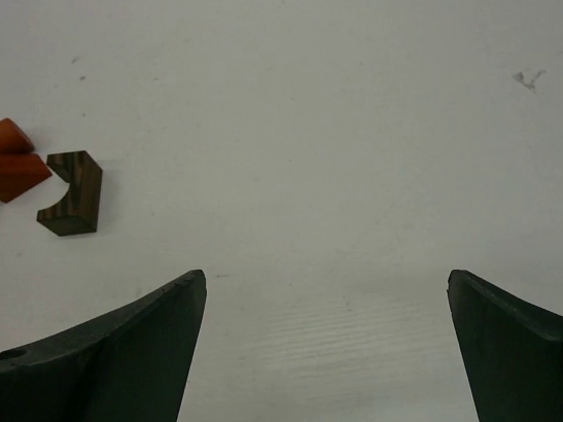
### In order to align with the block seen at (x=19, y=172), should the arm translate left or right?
Left.

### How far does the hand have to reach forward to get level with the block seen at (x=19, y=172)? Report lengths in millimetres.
Approx. 152 millimetres.

